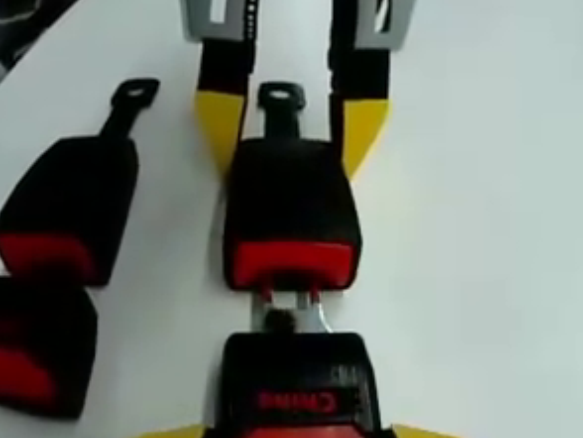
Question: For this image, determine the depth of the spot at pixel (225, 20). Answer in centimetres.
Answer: 15.6 cm

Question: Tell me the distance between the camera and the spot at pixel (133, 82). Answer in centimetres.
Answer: 25.7 cm

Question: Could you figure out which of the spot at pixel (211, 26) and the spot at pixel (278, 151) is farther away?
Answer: The spot at pixel (278, 151)

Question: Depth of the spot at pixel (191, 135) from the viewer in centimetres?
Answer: 23.2 cm

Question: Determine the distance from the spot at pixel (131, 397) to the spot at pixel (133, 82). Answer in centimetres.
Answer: 20.4 cm

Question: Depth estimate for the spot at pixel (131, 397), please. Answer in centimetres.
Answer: 13.6 cm

